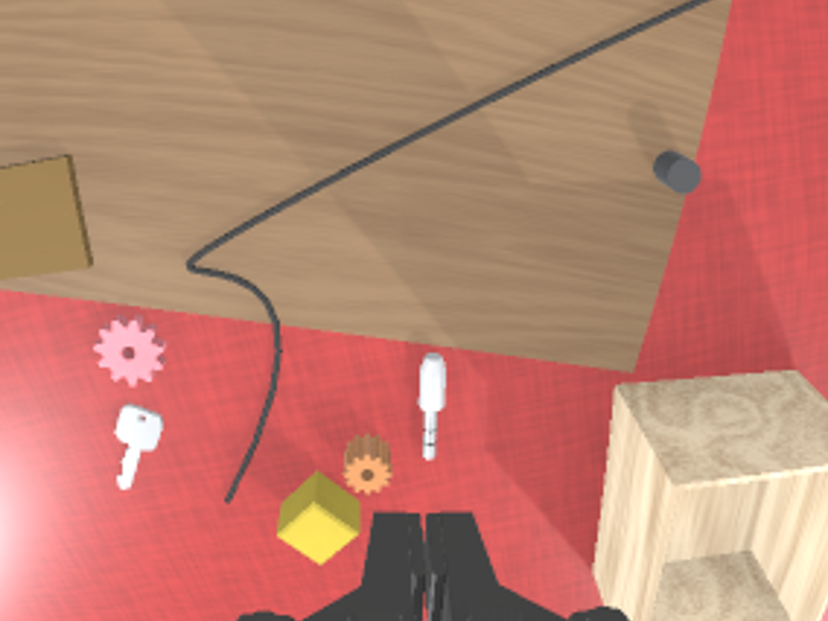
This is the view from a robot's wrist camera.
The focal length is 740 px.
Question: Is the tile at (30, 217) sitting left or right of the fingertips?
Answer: left

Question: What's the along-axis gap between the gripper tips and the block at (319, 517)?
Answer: 7.3 inches

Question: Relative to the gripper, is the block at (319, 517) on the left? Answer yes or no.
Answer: yes

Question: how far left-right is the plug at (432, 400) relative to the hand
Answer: right by 0.8 inches

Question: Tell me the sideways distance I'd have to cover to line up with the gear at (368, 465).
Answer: left by 0.3 inches

